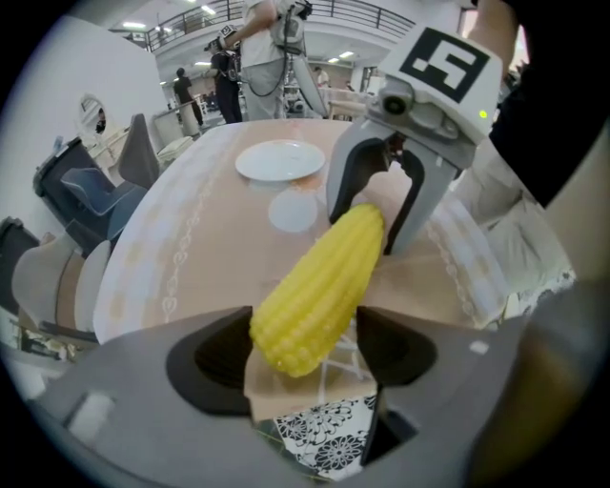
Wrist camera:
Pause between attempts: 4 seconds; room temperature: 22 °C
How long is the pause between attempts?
The pause between attempts is 4 seconds.
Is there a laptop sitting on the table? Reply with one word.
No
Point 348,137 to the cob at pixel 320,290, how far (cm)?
14.8 cm.
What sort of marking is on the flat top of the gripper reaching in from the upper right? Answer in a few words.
A black-and-white square fiducial marker
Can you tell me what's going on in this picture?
Two grippers hold a yellow ear of corn over a table with a white plate on it, while people stand in the background of a large indoor room.
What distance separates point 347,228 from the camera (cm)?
12.0 cm.
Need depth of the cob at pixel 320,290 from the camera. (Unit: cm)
9.5 cm.
